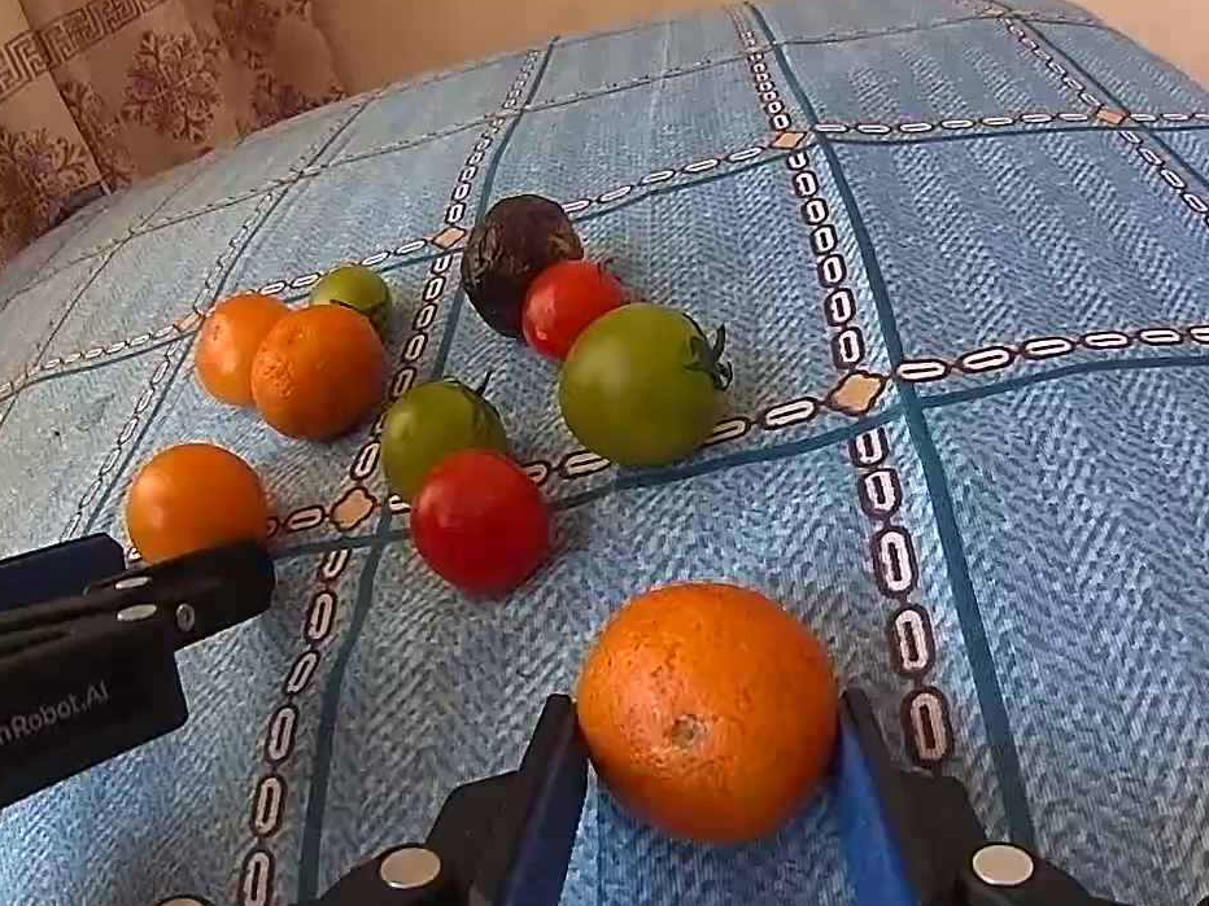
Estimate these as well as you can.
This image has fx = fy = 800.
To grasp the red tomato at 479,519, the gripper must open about 29 mm.
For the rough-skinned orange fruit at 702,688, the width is 38 mm.
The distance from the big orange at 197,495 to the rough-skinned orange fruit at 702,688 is 140 mm.
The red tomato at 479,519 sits 152 mm from the camera.
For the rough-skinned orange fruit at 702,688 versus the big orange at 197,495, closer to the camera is the rough-skinned orange fruit.
